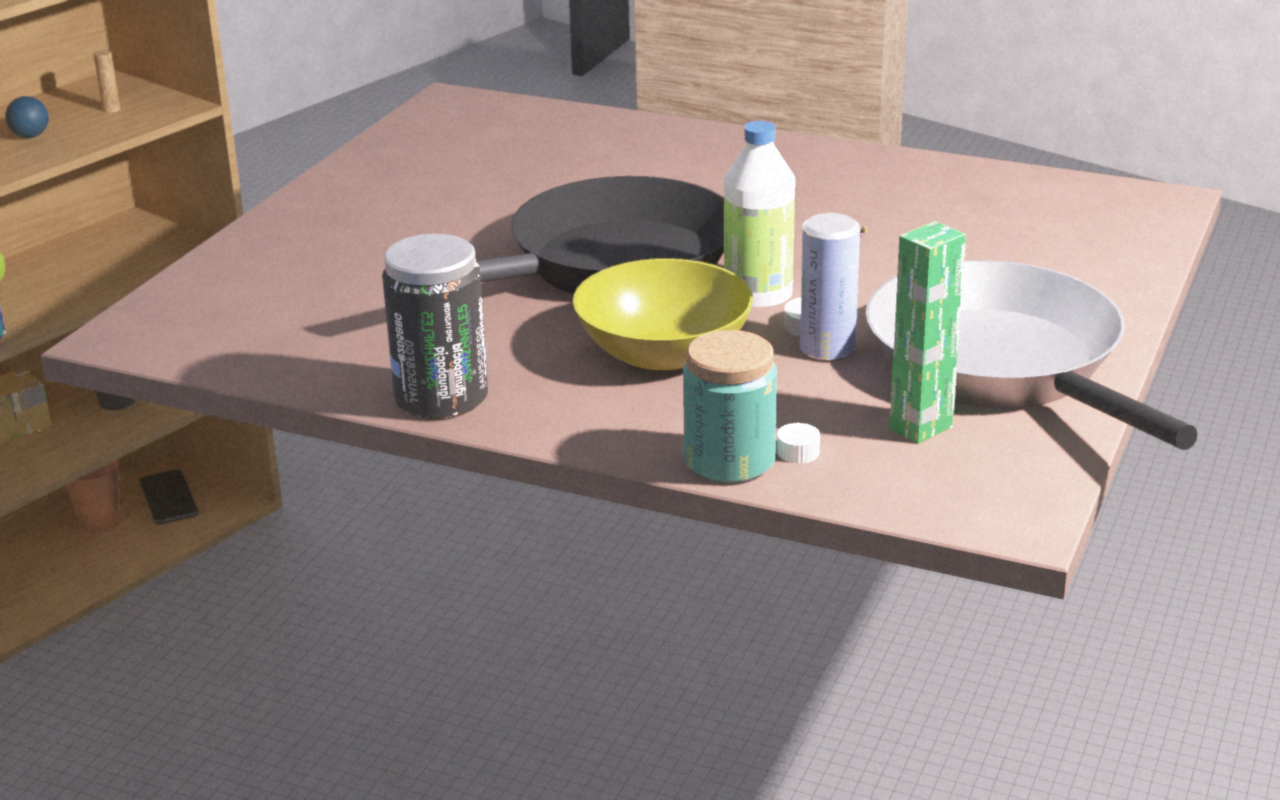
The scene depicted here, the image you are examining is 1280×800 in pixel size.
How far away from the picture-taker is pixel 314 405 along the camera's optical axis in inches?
70.02

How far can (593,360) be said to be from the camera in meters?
1.843

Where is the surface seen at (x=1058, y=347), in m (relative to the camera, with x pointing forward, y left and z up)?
(1.838, -0.400, 0.050)

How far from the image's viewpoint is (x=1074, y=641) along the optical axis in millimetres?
2706

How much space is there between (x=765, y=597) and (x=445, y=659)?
47.6 cm

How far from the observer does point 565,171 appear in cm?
224.6

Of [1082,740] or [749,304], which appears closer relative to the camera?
[749,304]

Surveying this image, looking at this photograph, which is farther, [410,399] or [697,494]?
[410,399]

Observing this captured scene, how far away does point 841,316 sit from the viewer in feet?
5.924

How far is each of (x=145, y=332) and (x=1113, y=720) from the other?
4.535 ft

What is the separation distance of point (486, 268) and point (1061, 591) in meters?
0.674

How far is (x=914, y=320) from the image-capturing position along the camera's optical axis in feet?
5.400

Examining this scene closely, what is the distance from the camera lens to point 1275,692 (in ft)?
8.527

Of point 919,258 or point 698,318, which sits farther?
point 698,318

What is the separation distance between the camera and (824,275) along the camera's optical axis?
1.783 meters

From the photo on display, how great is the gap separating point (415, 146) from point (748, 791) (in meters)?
0.911

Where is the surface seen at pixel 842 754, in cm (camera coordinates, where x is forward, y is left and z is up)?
(250.7, -26.4, -46.2)
